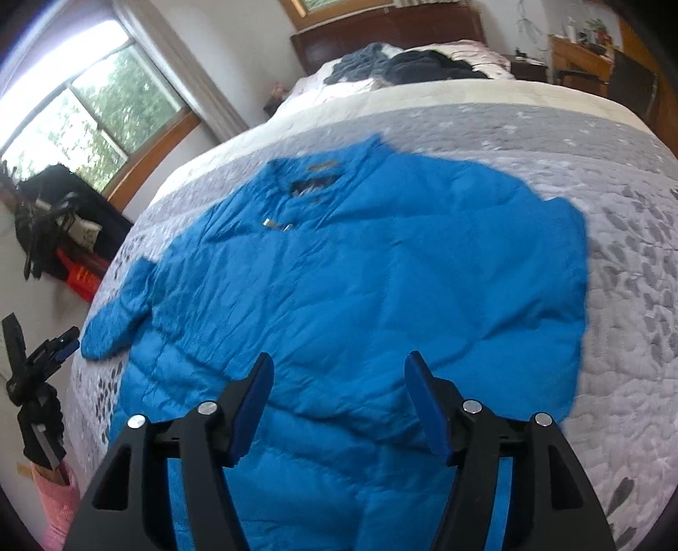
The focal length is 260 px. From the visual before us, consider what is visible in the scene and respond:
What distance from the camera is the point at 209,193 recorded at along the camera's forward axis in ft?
1.458

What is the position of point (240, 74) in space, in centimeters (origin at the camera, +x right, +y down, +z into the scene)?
(-92.8, -202.2, 170.2)

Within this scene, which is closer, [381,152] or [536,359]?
[536,359]

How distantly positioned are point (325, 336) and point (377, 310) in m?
0.037

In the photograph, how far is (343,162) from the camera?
274 mm

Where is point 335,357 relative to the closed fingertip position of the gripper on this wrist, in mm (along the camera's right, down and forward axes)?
(-3, 4, 23)

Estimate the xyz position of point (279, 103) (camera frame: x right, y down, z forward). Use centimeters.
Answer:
(-57.8, -180.6, 202.1)

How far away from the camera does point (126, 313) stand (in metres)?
0.294

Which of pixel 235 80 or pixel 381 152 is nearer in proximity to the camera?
pixel 381 152

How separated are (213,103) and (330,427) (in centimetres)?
220.5

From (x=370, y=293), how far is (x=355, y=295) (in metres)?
0.010

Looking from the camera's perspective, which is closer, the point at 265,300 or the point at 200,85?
the point at 265,300

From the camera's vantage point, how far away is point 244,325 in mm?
197

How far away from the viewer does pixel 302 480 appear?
12.4cm

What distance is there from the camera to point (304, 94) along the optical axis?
165.8 centimetres

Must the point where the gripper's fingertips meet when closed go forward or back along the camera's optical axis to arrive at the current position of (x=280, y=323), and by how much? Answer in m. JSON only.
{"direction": "forward", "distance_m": 0.053}

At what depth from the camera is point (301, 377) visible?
0.155 meters

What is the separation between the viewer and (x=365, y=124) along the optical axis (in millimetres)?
337

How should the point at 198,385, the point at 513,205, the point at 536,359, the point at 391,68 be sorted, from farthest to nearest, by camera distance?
the point at 391,68 → the point at 198,385 → the point at 513,205 → the point at 536,359

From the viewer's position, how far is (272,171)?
1.048 ft

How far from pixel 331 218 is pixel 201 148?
1964mm

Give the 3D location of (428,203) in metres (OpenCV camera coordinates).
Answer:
(0.071, -0.068, 0.190)

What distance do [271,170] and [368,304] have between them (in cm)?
25.7

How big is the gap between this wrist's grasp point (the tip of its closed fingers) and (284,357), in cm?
5.3

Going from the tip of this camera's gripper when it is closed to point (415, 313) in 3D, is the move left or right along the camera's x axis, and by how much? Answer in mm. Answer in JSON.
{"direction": "right", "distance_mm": 43}

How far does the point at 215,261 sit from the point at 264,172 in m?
0.148

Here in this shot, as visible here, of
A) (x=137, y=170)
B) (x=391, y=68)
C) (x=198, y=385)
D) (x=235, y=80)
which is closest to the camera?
(x=198, y=385)
